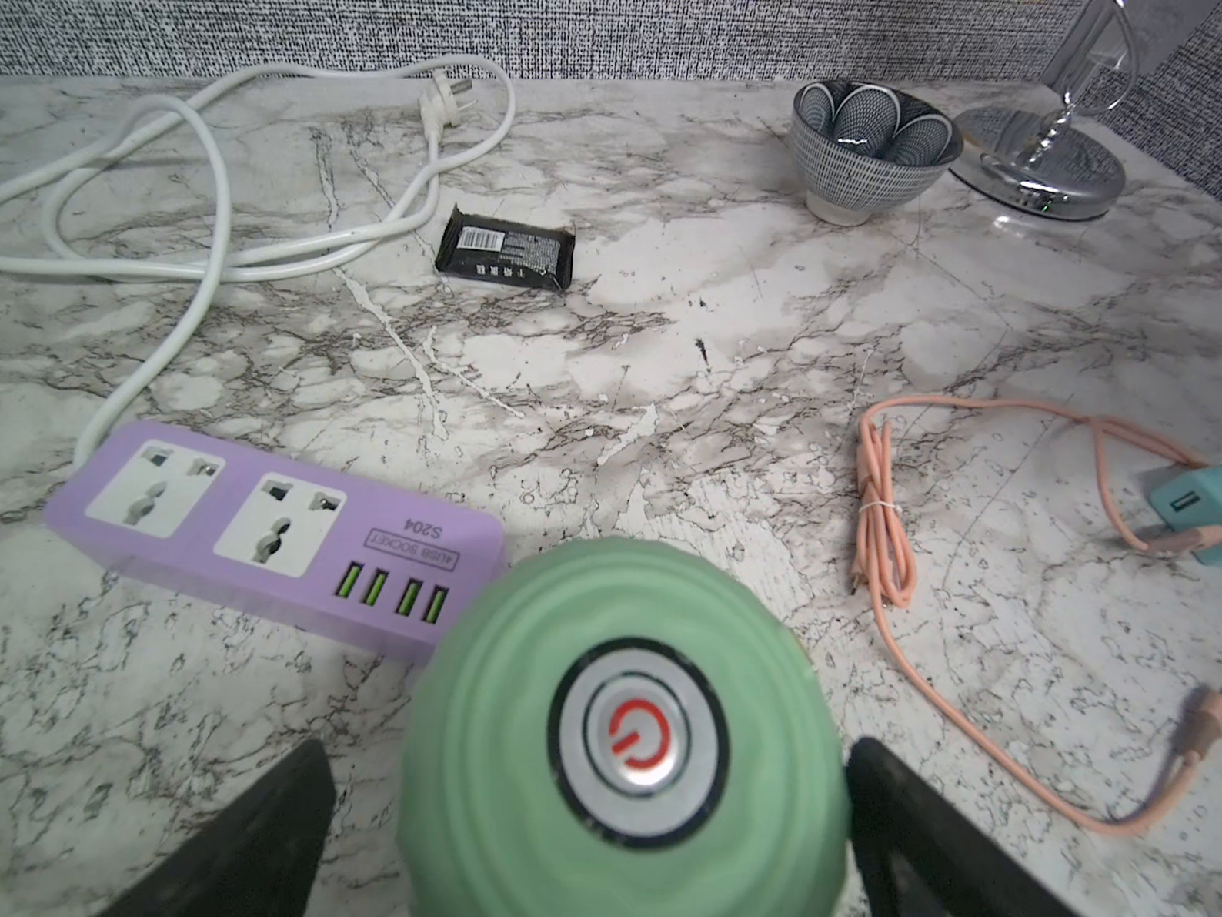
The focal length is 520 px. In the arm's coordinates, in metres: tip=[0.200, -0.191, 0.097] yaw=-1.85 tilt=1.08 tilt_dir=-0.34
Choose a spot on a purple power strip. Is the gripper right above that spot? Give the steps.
Purple power strip: at (332, 553)
Where the gripper would land: (578, 762)
Gap right in the image ≈ -0.076 m
Gap up in the image ≈ 0.066 m
Image right, in the arm's axes = (cos(yaw), sin(yaw)) = (cos(-1.85), sin(-1.85)) = (-0.276, -0.961)
Image up, in the arm's axes = (-sin(yaw), cos(yaw)) = (0.961, -0.276)
Move = gap right · image right + gap up · image up = -0.076 · (-0.276, -0.961) + 0.066 · (0.961, -0.276) = (0.084, 0.055) m
Goal = tip + move = (0.200, -0.191) + (0.084, 0.055) = (0.284, -0.136) m
Length of the move = √(0.084² + 0.055²) = 0.100 m
Lined up (within 0.02 m)? 0.100 ≥ 0.02, so no
